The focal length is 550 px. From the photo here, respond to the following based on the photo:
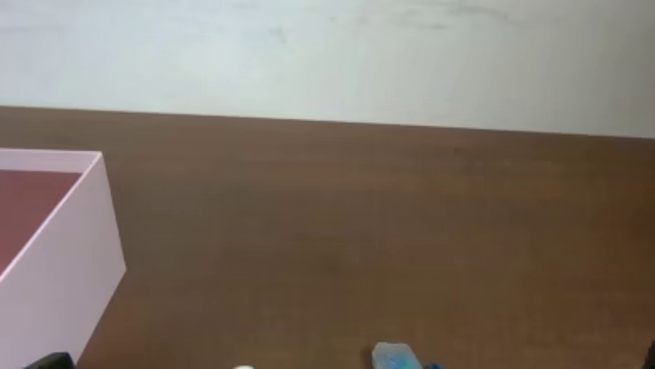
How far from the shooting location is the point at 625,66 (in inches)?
22.89

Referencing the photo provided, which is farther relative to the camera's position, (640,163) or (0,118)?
(0,118)

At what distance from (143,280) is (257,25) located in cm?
31.5

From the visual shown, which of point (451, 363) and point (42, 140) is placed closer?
point (451, 363)

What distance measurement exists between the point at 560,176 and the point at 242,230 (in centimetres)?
31.7

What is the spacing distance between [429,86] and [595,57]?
0.592 feet

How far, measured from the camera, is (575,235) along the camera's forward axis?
17.45 inches

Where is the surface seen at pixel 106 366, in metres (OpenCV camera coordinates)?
(-0.127, 0.104, 0.314)

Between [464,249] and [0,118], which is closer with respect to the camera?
[464,249]

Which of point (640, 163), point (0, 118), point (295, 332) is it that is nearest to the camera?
point (295, 332)

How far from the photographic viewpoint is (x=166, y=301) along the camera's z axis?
1.193ft

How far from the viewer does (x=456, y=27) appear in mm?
571

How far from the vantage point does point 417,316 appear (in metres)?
0.356

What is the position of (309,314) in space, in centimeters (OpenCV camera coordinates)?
(-1.2, 8.5, 35.6)

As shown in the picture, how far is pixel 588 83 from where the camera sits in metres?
0.594

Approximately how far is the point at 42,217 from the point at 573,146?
522 millimetres

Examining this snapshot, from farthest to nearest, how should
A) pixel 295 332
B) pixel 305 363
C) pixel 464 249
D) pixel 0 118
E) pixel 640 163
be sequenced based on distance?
1. pixel 0 118
2. pixel 640 163
3. pixel 464 249
4. pixel 295 332
5. pixel 305 363

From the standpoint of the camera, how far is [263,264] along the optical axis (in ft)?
1.315

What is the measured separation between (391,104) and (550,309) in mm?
320

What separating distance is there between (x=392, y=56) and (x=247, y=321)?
354 mm

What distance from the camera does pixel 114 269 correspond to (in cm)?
37.0

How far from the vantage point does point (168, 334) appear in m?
0.336

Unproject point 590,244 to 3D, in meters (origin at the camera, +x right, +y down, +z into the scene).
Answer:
(0.214, 0.048, 0.434)
